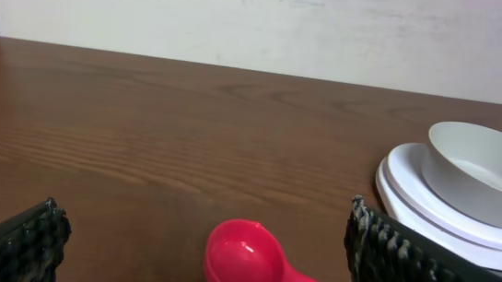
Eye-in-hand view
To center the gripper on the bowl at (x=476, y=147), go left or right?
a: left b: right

b

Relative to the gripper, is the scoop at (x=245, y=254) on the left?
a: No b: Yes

a

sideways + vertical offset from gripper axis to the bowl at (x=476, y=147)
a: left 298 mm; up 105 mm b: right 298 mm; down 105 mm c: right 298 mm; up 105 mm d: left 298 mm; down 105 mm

b

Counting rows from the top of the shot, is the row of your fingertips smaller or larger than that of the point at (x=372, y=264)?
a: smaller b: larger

a

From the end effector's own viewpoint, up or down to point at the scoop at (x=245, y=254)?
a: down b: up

a

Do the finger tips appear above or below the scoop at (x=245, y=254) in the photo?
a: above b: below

a

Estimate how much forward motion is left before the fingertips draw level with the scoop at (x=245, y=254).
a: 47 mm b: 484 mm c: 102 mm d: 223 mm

c

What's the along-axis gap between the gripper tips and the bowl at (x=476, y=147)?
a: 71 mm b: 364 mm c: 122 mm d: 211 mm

d

